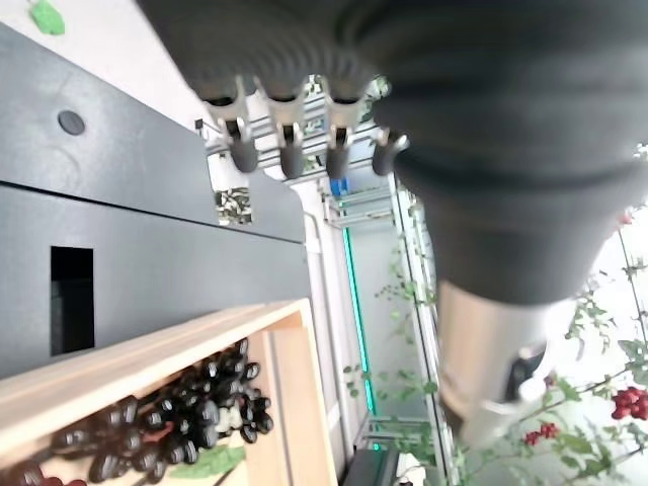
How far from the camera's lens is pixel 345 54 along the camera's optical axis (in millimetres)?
70

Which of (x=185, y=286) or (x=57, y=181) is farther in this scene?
(x=185, y=286)

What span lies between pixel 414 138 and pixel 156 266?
0.384 metres

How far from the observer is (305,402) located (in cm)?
42.2

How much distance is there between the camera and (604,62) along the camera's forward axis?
44 millimetres

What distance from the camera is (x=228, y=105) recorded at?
4.46 inches

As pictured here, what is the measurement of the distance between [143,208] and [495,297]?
1.308 feet

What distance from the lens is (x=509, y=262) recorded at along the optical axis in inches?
2.49

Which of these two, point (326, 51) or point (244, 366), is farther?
point (244, 366)

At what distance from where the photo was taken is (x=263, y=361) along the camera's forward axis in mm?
431

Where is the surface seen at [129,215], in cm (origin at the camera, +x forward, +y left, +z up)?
(35.3, 22.2, 5.2)

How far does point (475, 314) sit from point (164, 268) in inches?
15.42

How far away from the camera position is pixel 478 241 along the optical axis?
2.52 inches

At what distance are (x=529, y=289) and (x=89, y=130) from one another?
40.7 centimetres

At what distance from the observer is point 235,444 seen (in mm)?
395

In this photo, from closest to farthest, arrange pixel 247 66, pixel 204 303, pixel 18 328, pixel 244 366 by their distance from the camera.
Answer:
pixel 247 66, pixel 18 328, pixel 244 366, pixel 204 303

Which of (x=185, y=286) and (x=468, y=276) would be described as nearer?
(x=468, y=276)

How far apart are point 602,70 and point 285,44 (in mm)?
61

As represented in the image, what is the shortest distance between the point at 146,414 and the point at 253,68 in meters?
0.325

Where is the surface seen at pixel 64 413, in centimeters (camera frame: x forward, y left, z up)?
(13.7, 11.5, -6.6)

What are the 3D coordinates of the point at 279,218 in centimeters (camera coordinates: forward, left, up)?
(70.5, 11.1, 9.8)

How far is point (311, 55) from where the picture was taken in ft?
0.246

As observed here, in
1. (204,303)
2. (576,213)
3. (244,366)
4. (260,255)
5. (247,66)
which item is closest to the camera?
(576,213)
